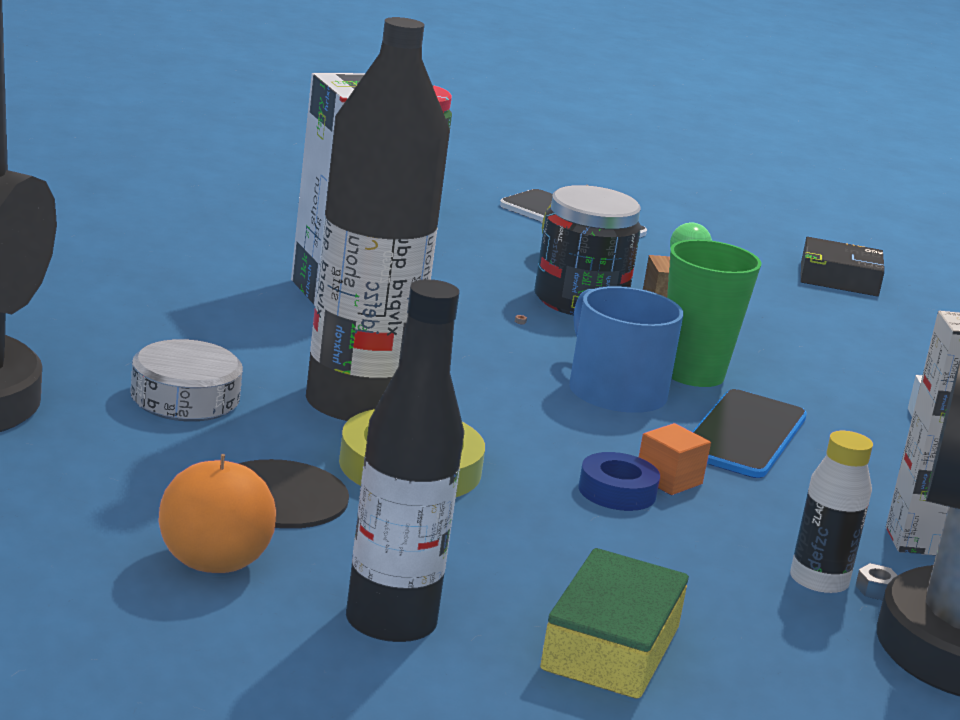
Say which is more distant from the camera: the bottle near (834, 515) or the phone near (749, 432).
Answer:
The phone.
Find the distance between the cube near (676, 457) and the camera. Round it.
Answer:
146 cm.
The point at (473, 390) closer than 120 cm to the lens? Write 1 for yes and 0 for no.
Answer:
0
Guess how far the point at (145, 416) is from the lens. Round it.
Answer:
147 cm.
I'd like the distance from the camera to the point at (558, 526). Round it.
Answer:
140 cm.
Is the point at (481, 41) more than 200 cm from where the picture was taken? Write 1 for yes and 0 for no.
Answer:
1
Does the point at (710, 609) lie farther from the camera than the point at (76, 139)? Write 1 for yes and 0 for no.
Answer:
0
